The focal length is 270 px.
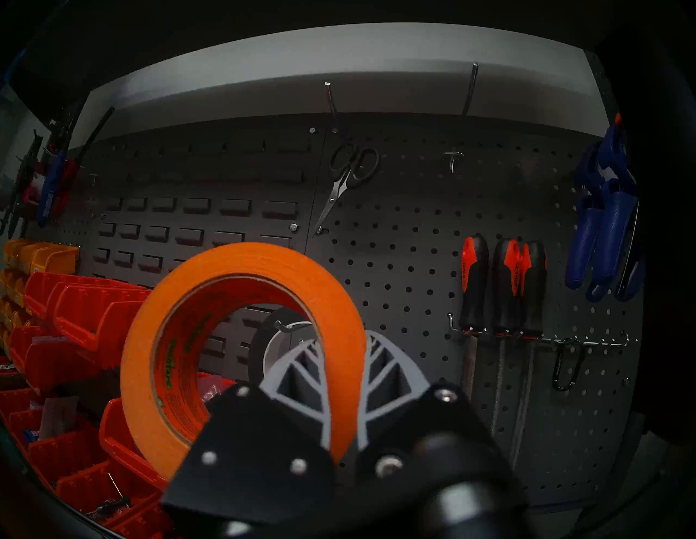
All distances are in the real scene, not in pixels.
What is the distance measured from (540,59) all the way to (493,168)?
403 millimetres

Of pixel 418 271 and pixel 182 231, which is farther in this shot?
pixel 182 231

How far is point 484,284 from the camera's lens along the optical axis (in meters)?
0.278

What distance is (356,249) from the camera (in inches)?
13.41

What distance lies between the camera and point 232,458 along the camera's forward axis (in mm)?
54

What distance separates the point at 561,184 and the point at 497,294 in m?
0.179

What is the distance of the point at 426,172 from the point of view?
339mm

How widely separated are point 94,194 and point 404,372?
2.269ft

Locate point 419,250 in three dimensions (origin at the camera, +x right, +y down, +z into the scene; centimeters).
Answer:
(9.4, -2.1, 32.5)

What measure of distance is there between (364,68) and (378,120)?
0.257 meters

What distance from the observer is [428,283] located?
0.316m

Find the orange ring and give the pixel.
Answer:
(241,338)

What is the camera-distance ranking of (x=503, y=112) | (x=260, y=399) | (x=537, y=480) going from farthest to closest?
(x=503, y=112)
(x=537, y=480)
(x=260, y=399)

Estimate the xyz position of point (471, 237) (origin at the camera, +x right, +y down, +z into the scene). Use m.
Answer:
(0.145, -0.034, 0.291)

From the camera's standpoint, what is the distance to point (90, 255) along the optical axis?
44.1 centimetres

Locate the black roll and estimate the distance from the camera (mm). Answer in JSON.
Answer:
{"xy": [260, 348], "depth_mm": 215}

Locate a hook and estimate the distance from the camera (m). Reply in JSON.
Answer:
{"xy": [285, 327], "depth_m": 0.216}

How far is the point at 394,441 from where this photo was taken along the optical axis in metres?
0.060

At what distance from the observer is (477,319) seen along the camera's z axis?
0.270 m

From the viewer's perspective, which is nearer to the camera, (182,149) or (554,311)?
(554,311)
